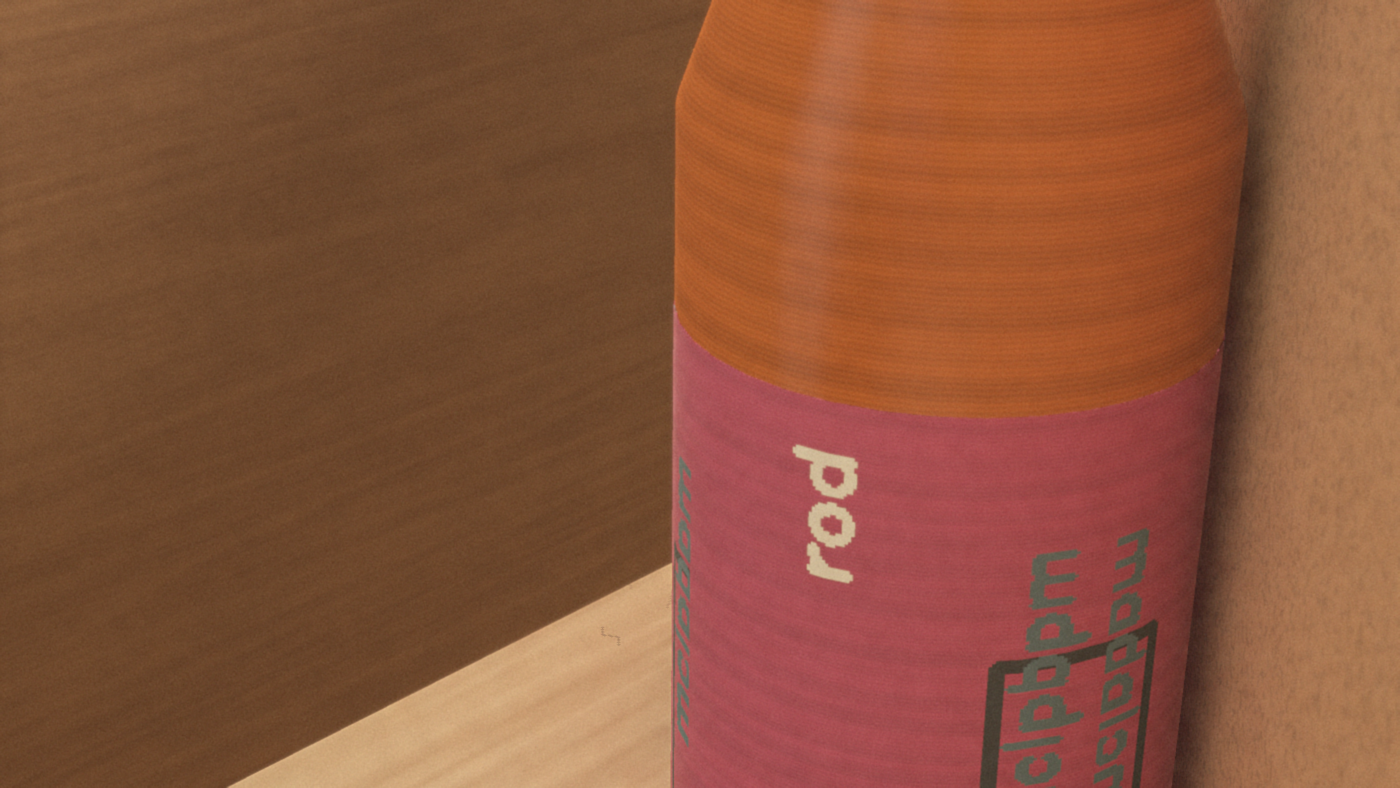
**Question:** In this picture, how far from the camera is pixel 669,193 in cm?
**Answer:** 85.2

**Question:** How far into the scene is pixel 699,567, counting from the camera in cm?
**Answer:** 24.0

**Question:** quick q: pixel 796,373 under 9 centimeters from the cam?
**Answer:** No

